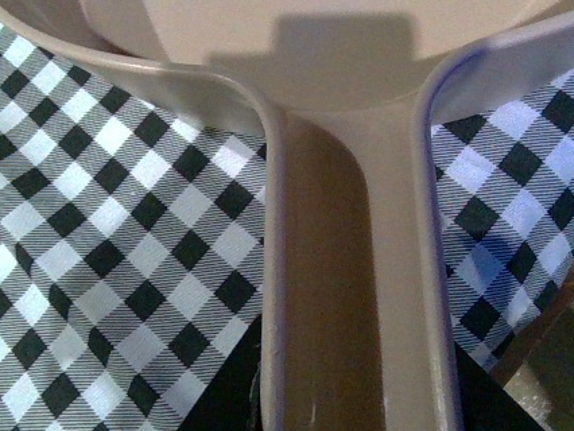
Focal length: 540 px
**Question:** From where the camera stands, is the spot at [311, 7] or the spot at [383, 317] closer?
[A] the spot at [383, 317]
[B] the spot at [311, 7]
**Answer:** [A] the spot at [383, 317]

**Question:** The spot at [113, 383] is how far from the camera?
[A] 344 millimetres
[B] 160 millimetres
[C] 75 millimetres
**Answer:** [B] 160 millimetres

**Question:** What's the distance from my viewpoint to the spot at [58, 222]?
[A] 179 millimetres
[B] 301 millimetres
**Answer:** [A] 179 millimetres

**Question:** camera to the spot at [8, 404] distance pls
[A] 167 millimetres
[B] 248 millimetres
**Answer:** [A] 167 millimetres

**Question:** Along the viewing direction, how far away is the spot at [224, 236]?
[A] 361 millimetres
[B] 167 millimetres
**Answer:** [B] 167 millimetres

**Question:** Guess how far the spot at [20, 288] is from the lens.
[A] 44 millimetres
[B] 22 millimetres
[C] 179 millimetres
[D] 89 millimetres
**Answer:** [C] 179 millimetres

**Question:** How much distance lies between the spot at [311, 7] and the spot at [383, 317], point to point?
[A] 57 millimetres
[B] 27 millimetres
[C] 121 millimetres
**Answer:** [C] 121 millimetres

